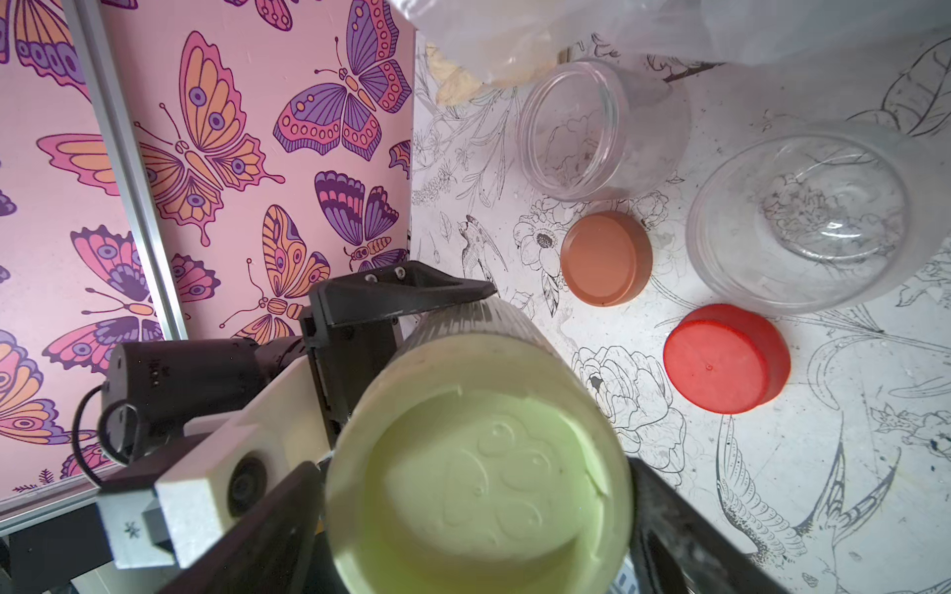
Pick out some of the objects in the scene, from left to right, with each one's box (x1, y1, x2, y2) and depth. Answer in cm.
- clear plastic cup: [517, 59, 690, 201], 20.8 cm
- brown plastic cap: [561, 211, 652, 306], 30.2 cm
- red plastic cap: [664, 304, 791, 414], 23.0 cm

